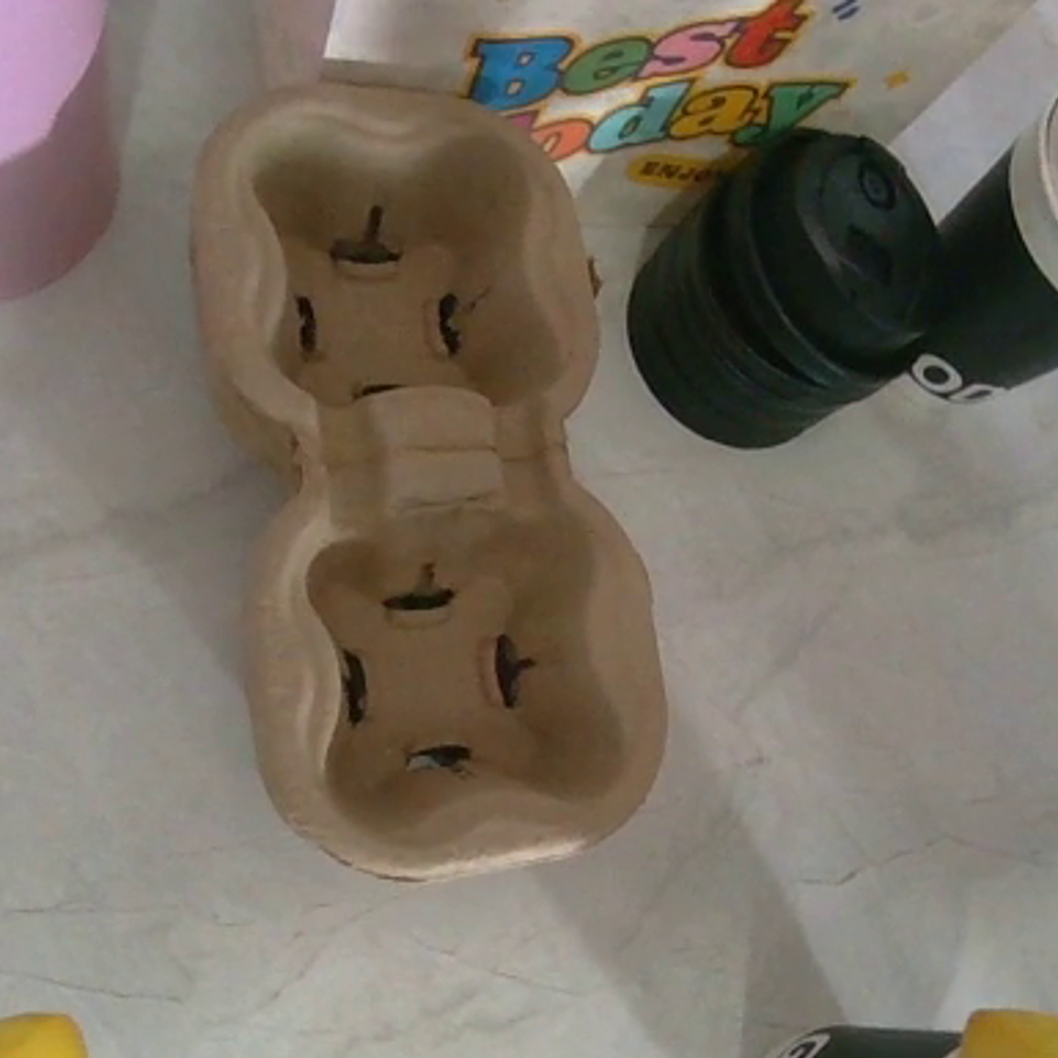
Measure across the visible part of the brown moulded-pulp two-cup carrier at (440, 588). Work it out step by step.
Actual size: about 21.4 cm
Edges: (371, 90), (479, 868)
Size in pixels = sqrt((479 - 371)^2 + (868 - 90)^2) = 785 px
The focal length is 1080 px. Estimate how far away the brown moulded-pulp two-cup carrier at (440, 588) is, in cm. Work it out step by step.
Distance = focal length * actual size / size in pixels = 1080 * 21.4 / 785 = 29.4 cm
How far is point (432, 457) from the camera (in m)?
0.28
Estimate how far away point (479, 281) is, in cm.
32.8
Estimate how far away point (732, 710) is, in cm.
38.9
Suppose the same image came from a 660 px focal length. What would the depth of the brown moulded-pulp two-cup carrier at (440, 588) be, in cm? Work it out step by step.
Distance = focal length * actual size / size in pixels = 660 * 21.4 / 785 = 18.0 cm
